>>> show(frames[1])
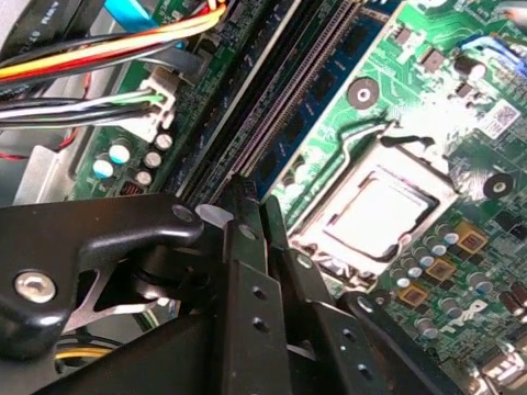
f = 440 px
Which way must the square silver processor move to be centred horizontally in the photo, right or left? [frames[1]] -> left
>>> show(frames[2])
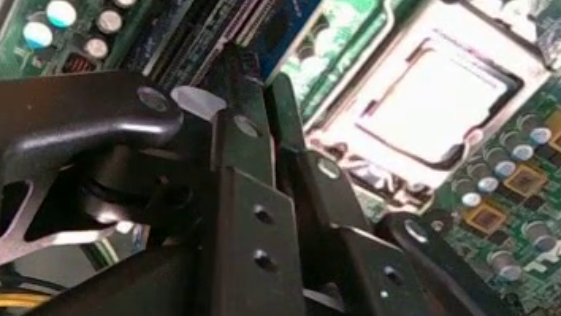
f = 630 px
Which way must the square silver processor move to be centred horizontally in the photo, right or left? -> left
